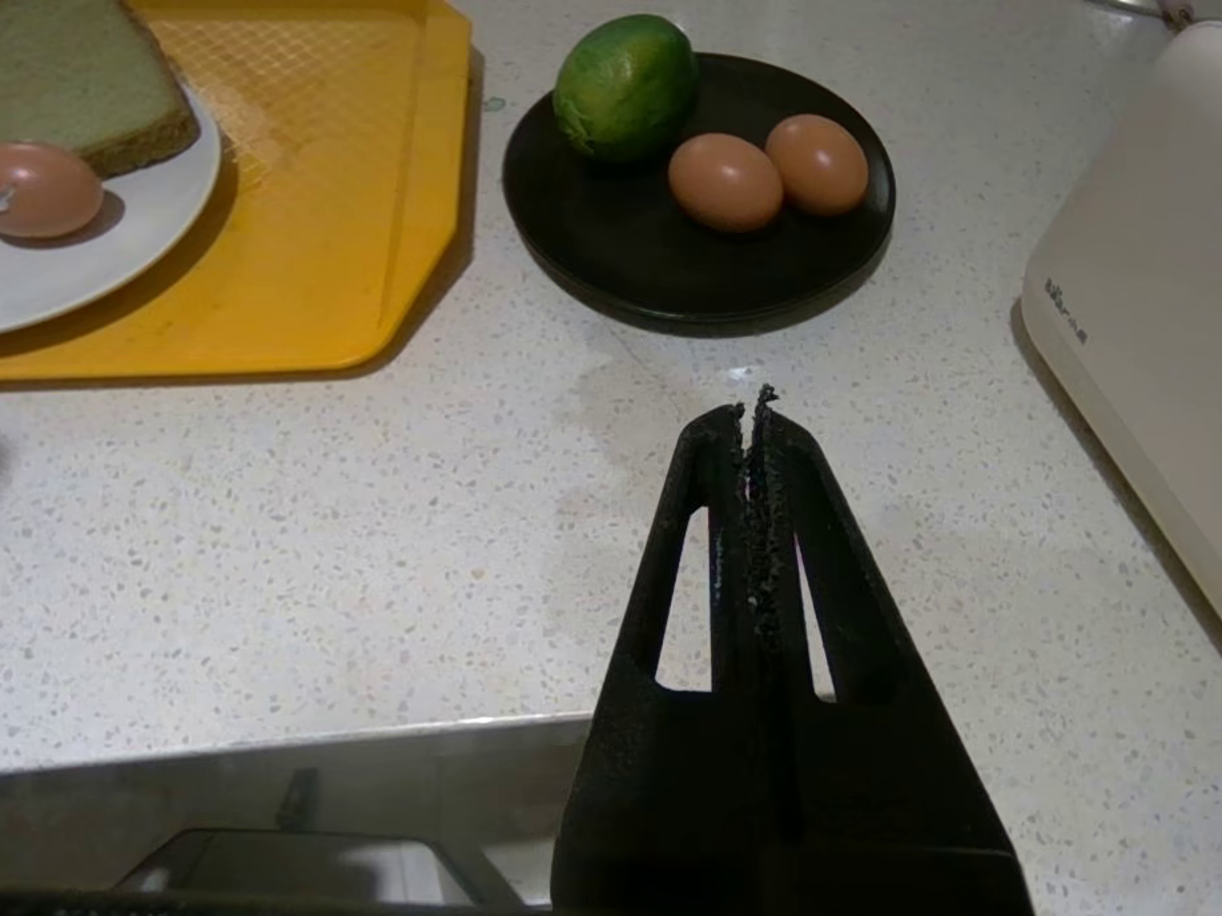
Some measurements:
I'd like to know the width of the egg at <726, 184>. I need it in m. 0.05m
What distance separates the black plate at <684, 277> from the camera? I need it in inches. 17in
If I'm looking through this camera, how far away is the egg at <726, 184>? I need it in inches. 16in
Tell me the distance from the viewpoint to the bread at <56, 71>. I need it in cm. 43cm
